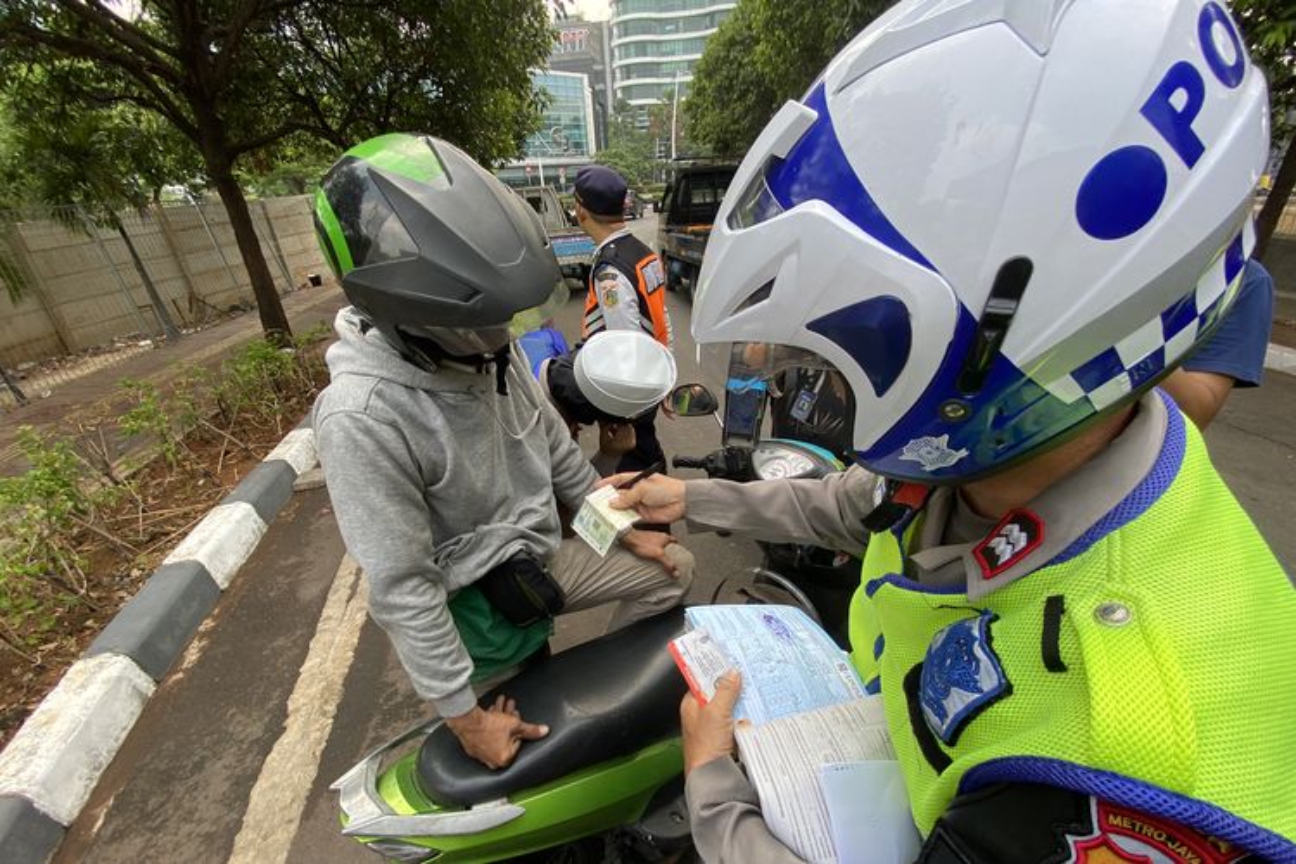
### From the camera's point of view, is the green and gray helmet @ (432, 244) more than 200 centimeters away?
no

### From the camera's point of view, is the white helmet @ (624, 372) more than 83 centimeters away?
yes

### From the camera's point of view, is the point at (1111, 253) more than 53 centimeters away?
yes

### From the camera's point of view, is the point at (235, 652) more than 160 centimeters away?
yes

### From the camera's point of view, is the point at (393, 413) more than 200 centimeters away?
no

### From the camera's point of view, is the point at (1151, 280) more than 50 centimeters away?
yes

